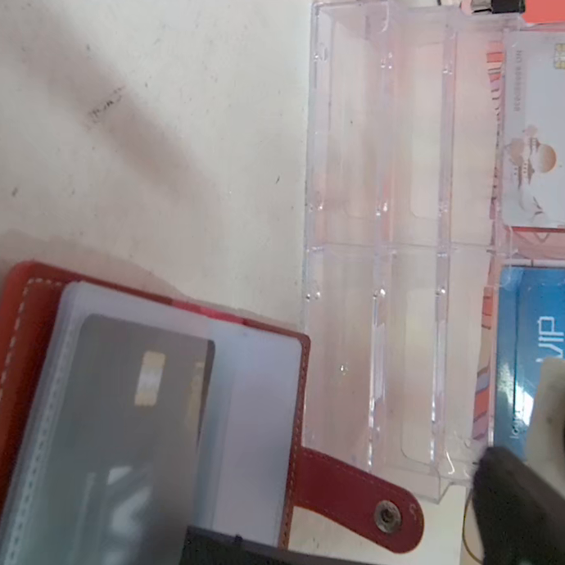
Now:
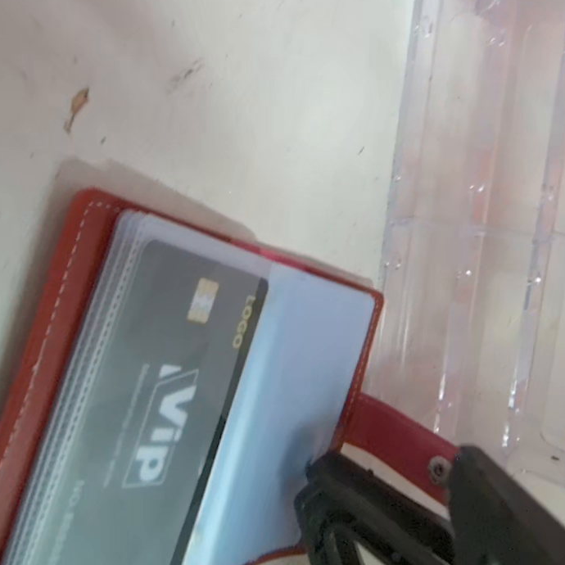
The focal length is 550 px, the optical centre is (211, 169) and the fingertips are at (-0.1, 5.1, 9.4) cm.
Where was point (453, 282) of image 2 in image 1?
[369, 304]
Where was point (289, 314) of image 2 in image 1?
[235, 377]
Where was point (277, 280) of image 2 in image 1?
[221, 340]
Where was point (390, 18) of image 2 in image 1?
[294, 43]
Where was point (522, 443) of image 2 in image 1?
[446, 455]
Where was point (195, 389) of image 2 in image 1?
[149, 489]
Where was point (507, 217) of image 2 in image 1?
[411, 233]
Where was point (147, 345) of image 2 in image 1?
[91, 448]
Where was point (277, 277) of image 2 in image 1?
[221, 336]
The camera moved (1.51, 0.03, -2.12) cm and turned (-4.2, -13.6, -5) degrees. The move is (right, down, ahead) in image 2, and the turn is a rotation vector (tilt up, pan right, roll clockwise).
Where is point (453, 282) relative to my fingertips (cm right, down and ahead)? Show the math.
Same point in image 1: (369, 304)
Lens distortion: small
Corrected for the turn = (369, 304) rotated by (4.2, 13.6, 5) degrees = (507, 294)
Parallax in x = 507 - 453 = 54 px
Pixels from centre = 507 - 211 = 296 px
Depth = (focal length * move right - pixels from centre * move ahead) / parallax = (550 * 1.51 - 296 * (-2.12)) / 54 = (830.5 - (-627.52)) / 54 = 1458.02 / 54 = 27.0 cm
Right of the camera: about 11.9 cm
Down from the camera: about 5.2 cm
Offset = (right, down, depth) - fingertips = (11.9, 5.2, 27.0) - (-0.1, 5.1, 9.4) = (12.0, 0.1, 17.6) cm
Would closing now pinch that exact spot? no
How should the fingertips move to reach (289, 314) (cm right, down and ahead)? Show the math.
Same point in image 1: (235, 377)
Lens distortion: small
Corrected for the turn = (235, 377) rotated by (4.2, 13.6, 5) degrees = (350, 345)
Parallax in x = 350 - 289 = 61 px
Pixels from centre = 350 - 211 = 139 px
Depth = (focal length * move right - pixels from centre * move ahead) / parallax = (550 * 1.51 - 139 * (-2.12)) / 61 = (830.5 - (-294.68)) / 61 = 1125.18 / 61 = 18.4 cm
Right of the camera: about 2.6 cm
Down from the camera: about 4.5 cm
Offset = (right, down, depth) - fingertips = (2.6, 4.5, 18.4) - (-0.1, 5.1, 9.4) = (2.7, -0.6, 9.0) cm
Would closing now pinch that exact spot? no
